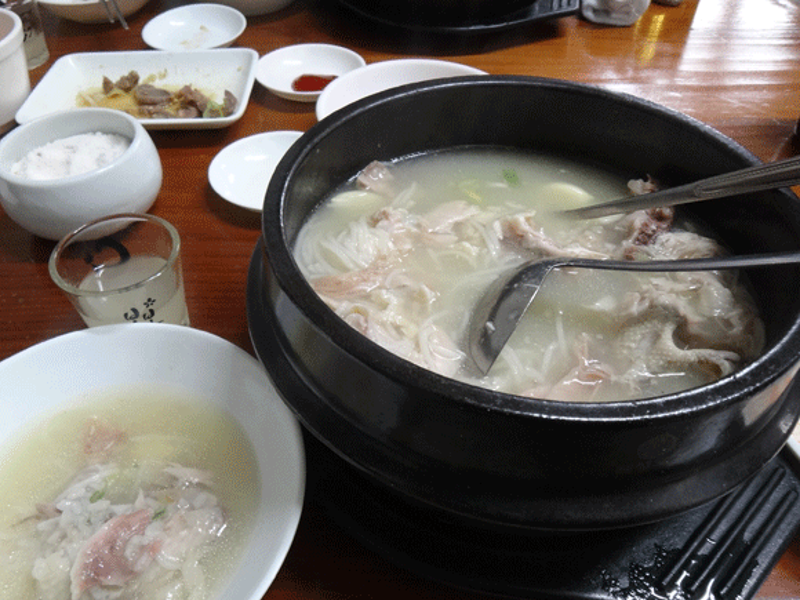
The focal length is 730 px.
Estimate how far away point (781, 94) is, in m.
0.54
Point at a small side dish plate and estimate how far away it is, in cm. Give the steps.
Location: (148, 65)
Edges: (35, 87), (253, 73)
Apparent size = √((253 - 35)² + (87 - 73)²) = 218 px
Real size ≈ 16.4 cm
Distance from the camera = focal length × real size / apparent size = 730 × 16.4 / 218 = 54.9 cm
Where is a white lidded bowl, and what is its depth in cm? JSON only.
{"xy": [80, 188], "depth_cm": 38.6}
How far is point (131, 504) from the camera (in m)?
0.29
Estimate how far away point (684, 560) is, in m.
0.28
